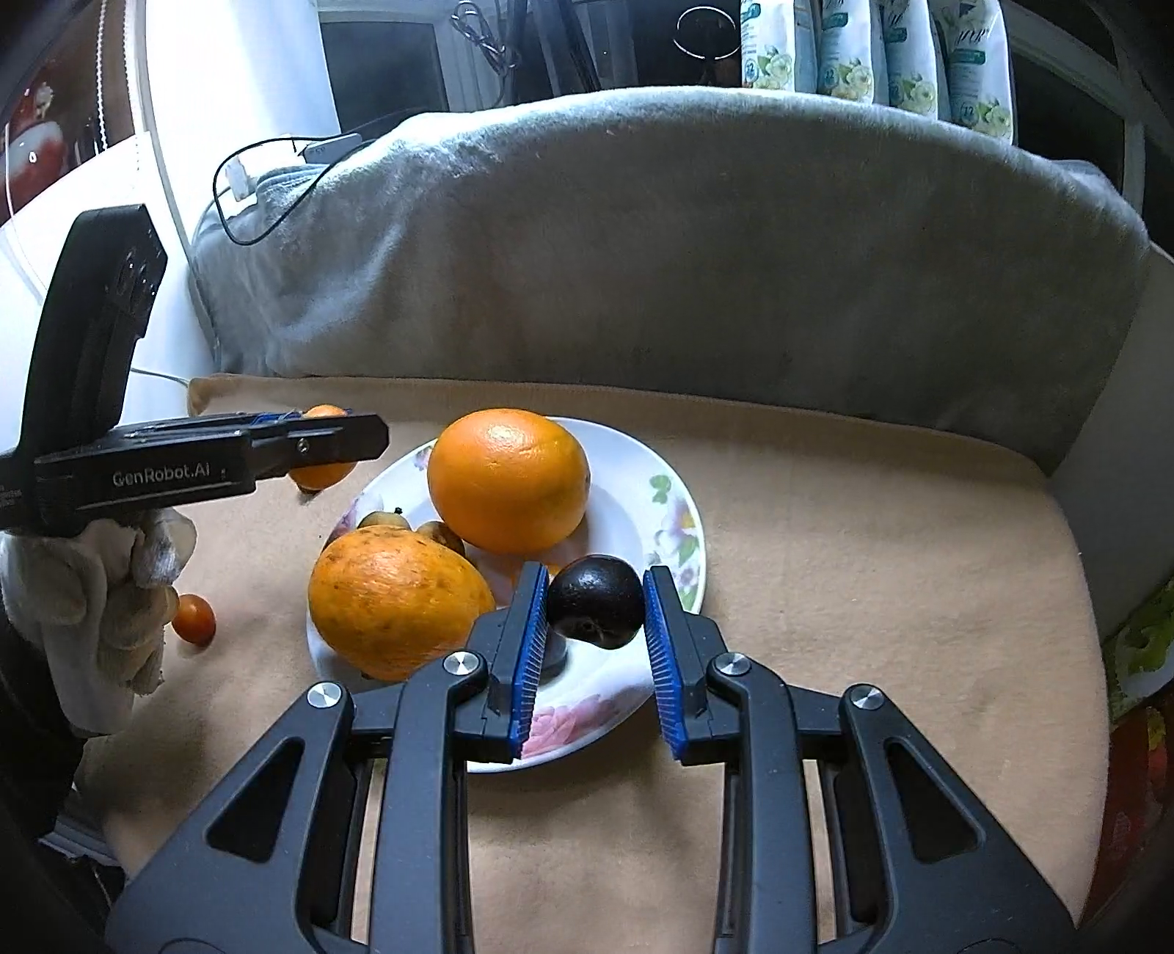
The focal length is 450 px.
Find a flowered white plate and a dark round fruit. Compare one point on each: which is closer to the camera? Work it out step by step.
Flowered white plate: pixel (642, 518), depth ≈ 19.8 cm
Dark round fruit: pixel (596, 597), depth ≈ 11.3 cm
Comparison: 11.3 < 19.8
Closer: dark round fruit
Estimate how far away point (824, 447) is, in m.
0.223
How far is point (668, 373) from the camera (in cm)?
25.5
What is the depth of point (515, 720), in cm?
7.1
